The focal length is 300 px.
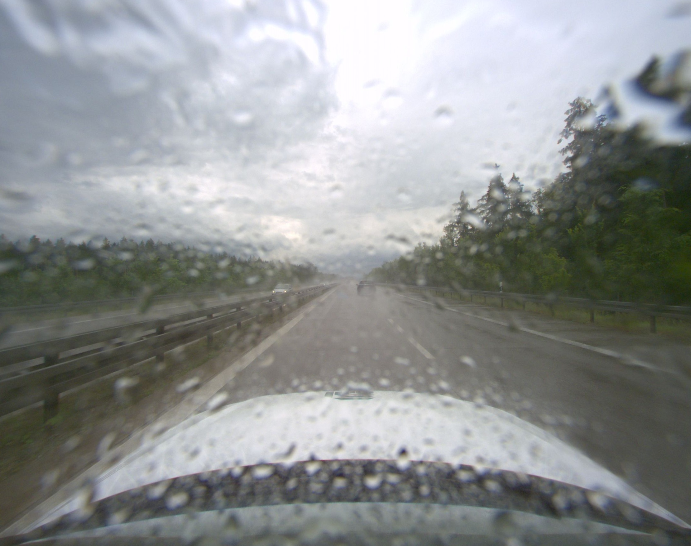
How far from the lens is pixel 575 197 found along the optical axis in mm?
34286

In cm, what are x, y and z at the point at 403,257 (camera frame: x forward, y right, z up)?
(4181, 797, 202)

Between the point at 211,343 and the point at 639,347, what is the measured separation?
31.5 ft

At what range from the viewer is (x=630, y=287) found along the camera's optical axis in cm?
1245

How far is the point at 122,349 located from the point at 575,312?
1556 centimetres

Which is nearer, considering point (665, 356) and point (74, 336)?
point (74, 336)

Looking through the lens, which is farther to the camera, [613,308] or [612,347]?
[613,308]

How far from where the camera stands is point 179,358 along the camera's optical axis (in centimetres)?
626

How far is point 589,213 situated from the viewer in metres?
14.5

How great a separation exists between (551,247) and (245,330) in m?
17.3

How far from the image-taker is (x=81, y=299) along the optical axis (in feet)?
73.3

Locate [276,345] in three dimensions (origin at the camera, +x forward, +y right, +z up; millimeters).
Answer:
(7387, -1706, -1768)

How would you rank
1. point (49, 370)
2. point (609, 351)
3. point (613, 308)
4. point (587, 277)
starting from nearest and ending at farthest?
point (49, 370), point (609, 351), point (613, 308), point (587, 277)

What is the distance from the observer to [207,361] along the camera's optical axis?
18.9 feet

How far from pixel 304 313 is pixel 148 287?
23.2 m

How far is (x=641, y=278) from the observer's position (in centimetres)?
1164

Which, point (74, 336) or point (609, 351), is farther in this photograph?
point (609, 351)

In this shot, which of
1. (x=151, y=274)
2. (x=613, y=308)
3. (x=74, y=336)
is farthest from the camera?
(x=151, y=274)

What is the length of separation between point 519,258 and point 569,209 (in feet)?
64.2

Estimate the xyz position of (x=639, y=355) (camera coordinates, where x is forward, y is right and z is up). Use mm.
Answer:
(5735, 5599, -1565)

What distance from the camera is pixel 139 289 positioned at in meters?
27.6

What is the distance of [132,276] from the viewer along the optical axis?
27406mm

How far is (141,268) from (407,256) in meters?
30.7
